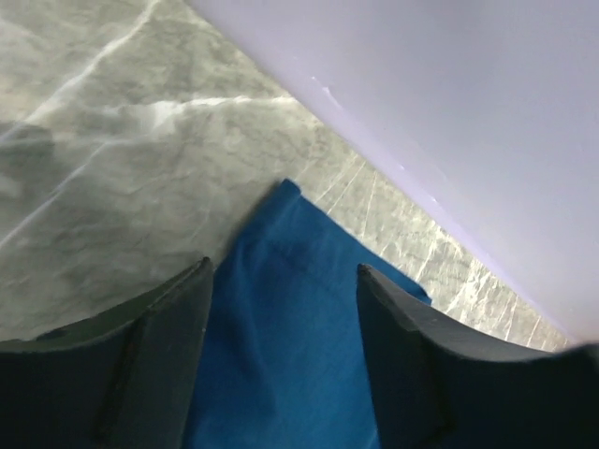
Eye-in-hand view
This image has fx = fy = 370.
Question: Could you estimate how far pixel (62, 276) is from the camera, in centimetres?
Answer: approximately 12.6 centimetres

Question: Tell me if pixel (186, 238) is nearer to the camera than 30 centimetres. (yes/no)
Answer: yes

Question: Give me the direct distance from pixel (70, 37) to pixel (186, 238). Measure in centimetres.
Answer: approximately 7.9 centimetres

Question: Which of these is closer to the viewer: pixel (495, 305) or pixel (397, 326)?
Answer: pixel (397, 326)

Question: Determine whether pixel (70, 37) or pixel (190, 195) is closer to the camera.
Answer: pixel (70, 37)

Question: Quick one: depth of pixel (241, 306), in centimetres?
Answer: approximately 17.2 centimetres

Question: How far is pixel (241, 306) to pixel (62, 276), in centimetres?
Answer: approximately 7.5 centimetres

